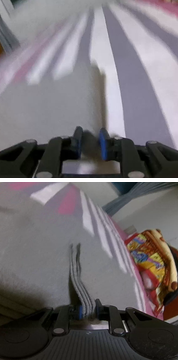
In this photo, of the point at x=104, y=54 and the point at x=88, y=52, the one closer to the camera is the point at x=104, y=54.
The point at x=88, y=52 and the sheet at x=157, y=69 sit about 20.5 centimeters from each other.
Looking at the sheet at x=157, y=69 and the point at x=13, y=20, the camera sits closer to the sheet at x=157, y=69.
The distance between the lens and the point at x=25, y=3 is 173.1 centimeters.
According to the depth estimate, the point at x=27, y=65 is 55.8 centimeters from the camera.
